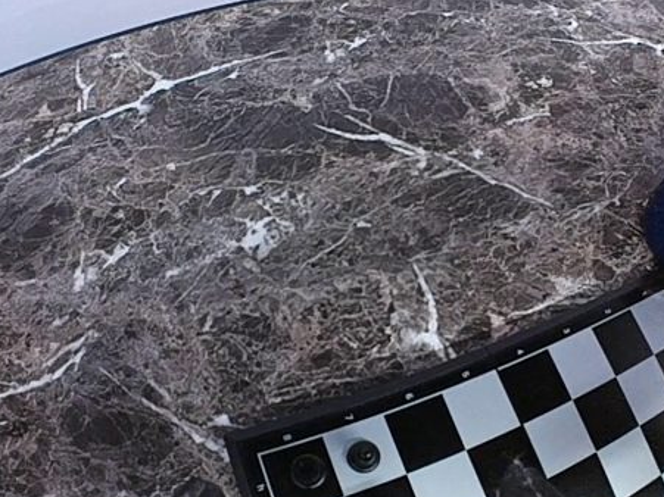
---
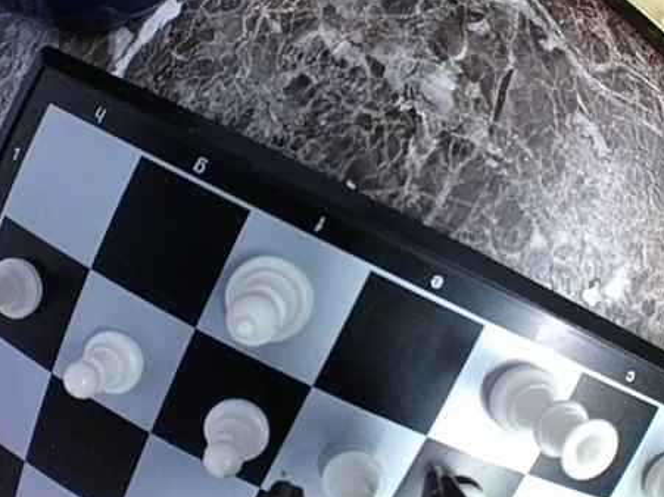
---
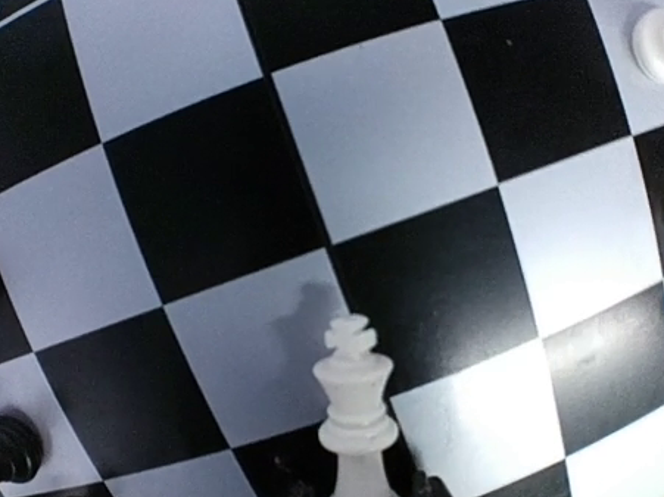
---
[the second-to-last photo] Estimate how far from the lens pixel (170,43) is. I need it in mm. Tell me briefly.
Estimated at 135 millimetres.

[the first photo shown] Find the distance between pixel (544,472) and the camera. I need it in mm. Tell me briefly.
Looks like 221 millimetres.

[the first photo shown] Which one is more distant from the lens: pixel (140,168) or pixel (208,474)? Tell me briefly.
My answer is pixel (140,168).

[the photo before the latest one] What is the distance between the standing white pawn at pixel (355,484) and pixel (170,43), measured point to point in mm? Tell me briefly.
I get 131 millimetres.

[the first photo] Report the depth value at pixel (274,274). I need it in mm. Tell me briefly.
293 millimetres from the camera.

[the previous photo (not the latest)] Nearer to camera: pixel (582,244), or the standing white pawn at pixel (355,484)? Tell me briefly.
It's the standing white pawn at pixel (355,484).

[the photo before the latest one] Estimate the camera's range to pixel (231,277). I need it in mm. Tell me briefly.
Around 113 millimetres.

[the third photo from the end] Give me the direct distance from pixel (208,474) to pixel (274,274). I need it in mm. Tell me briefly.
It comes to 119 millimetres.

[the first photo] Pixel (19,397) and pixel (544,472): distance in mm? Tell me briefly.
approx 294 millimetres

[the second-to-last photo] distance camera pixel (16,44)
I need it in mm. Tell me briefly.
It's about 134 millimetres away.

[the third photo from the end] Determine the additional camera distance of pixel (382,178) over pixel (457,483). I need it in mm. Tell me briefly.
Roughly 105 millimetres farther from the camera.

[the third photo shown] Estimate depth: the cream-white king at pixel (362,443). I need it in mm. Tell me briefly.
Looks like 81 millimetres.

